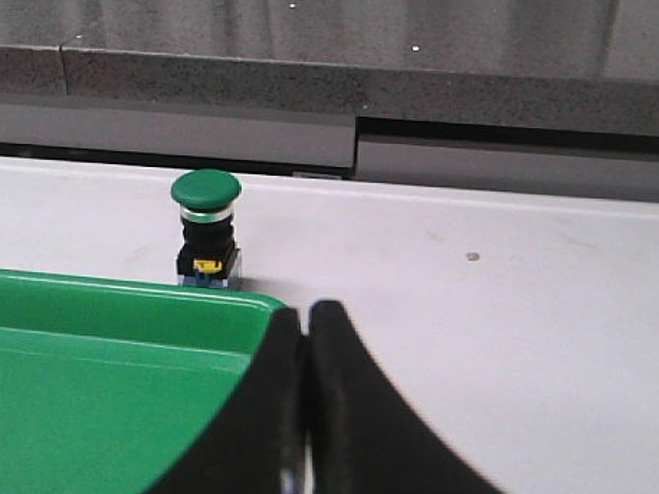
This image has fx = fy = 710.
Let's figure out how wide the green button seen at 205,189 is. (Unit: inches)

around 1.5 inches

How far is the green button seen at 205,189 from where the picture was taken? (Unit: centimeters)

around 38.7 centimeters

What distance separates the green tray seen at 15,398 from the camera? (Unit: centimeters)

around 35.0 centimeters

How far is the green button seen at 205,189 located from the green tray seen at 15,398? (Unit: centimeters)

around 13.8 centimeters

